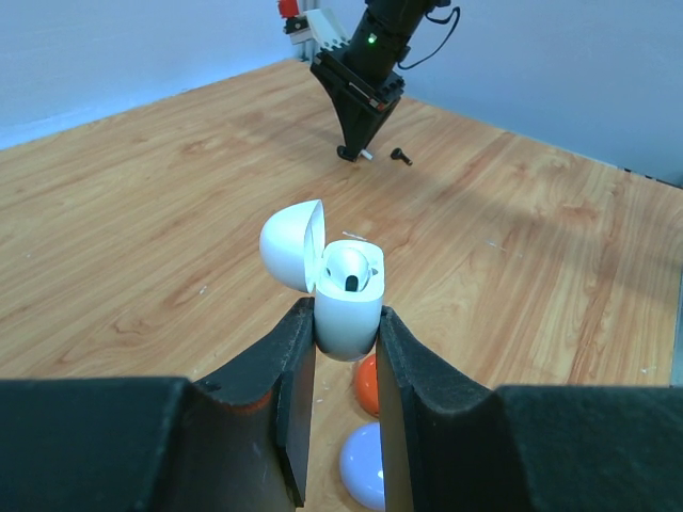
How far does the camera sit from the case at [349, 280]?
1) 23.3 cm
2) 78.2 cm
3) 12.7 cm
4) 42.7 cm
3
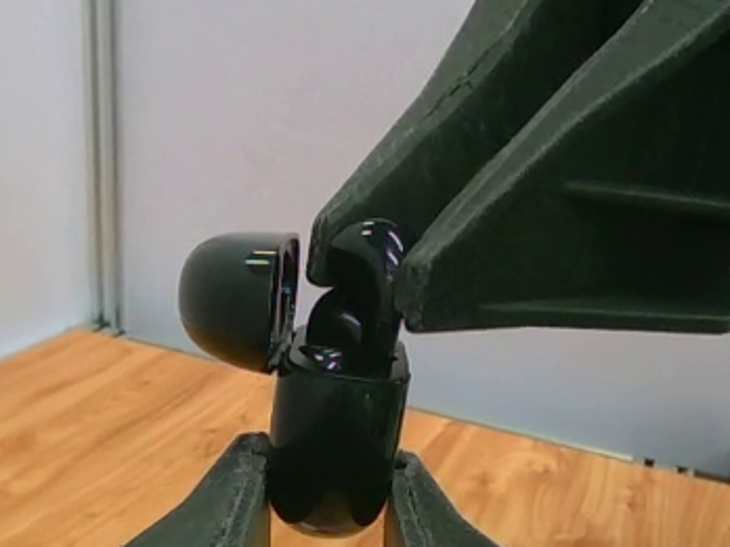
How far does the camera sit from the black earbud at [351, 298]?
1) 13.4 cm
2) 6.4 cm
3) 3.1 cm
1
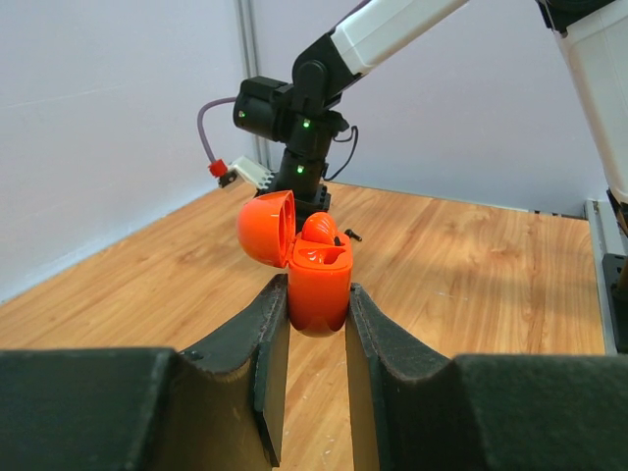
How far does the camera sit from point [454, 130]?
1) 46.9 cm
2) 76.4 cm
2
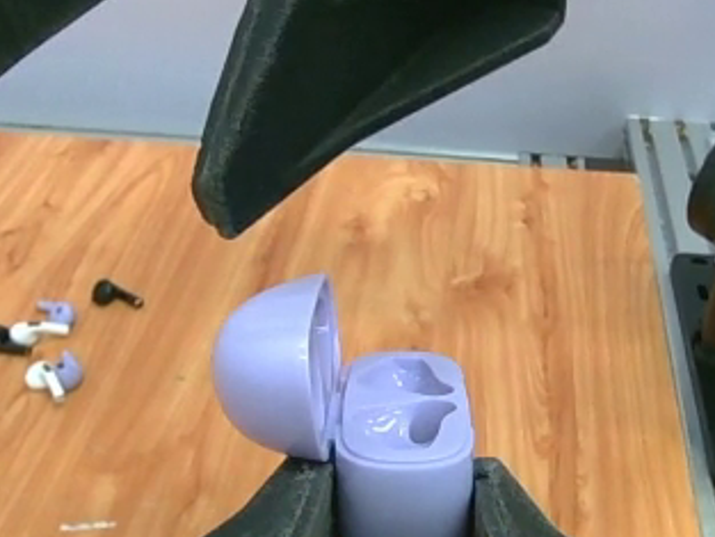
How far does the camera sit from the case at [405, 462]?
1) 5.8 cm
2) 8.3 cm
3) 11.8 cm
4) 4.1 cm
3
